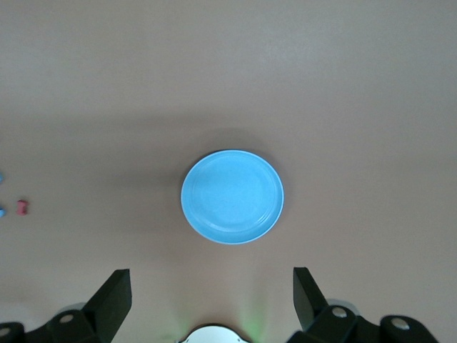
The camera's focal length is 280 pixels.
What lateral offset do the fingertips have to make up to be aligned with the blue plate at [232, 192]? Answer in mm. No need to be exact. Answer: Something like 19 mm right.
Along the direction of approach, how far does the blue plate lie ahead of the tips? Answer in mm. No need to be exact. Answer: I'd say 386 mm.
